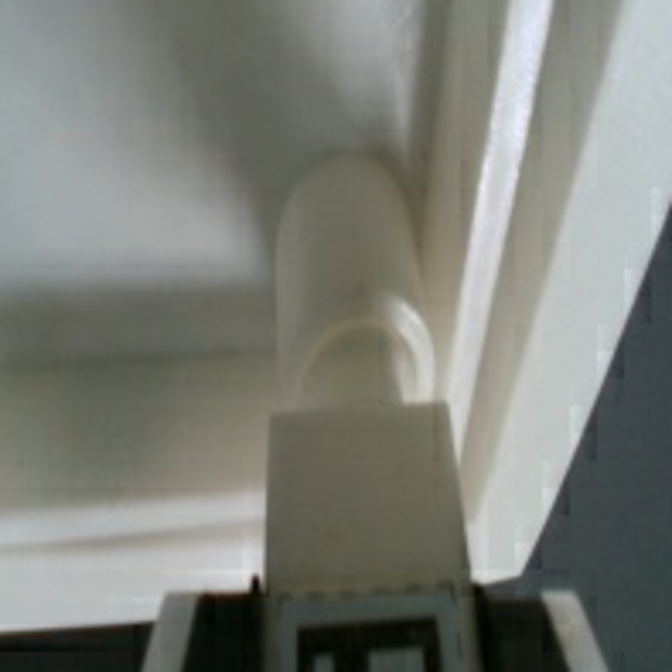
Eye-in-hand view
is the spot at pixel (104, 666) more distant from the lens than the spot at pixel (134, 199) Yes
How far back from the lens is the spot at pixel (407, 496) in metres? 0.077
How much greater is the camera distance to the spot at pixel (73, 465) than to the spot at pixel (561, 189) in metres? 0.026
